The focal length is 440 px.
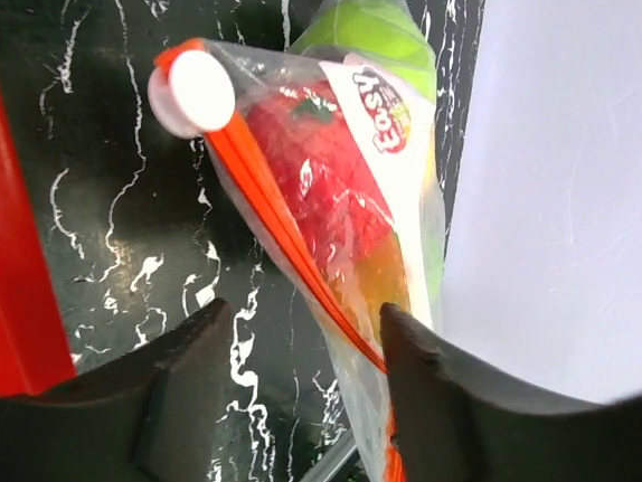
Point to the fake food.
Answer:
[311,170]

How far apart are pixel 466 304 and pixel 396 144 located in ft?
1.923

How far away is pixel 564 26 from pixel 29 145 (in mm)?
565

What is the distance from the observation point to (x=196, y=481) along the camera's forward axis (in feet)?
0.334

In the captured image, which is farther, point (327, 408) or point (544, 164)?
point (544, 164)

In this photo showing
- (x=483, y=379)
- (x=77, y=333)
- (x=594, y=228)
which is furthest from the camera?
(x=594, y=228)

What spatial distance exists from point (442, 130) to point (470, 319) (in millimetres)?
338

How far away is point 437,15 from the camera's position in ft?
1.365

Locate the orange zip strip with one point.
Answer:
(279, 219)

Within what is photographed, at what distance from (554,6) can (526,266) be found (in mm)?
328

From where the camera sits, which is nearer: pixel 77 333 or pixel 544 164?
pixel 77 333

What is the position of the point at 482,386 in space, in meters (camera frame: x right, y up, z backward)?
(0.028, -0.025, -0.076)

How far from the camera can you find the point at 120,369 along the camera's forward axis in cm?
8.1

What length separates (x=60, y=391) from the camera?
70 millimetres

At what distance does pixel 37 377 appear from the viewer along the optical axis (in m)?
0.110

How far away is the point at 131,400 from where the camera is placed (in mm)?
66

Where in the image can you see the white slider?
[190, 92]

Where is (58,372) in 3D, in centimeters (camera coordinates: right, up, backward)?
(-7.1, -3.6, -11.5)

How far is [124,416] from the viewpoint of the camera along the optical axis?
0.210 ft

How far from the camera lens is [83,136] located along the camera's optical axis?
180mm
